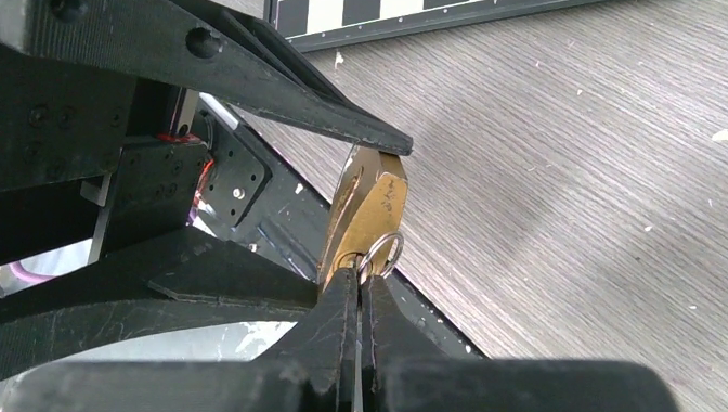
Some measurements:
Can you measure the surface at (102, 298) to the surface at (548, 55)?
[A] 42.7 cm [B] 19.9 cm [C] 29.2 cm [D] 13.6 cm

[C]

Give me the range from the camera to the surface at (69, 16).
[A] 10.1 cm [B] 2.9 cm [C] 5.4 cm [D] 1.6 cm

[A]

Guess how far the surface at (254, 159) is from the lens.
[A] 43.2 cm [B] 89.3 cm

[A]

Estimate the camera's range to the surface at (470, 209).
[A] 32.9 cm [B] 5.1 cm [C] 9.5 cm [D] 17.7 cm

[A]

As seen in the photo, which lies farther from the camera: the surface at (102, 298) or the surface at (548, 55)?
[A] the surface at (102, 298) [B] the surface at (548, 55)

[B]

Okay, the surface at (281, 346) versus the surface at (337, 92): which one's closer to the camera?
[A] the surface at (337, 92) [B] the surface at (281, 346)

[B]

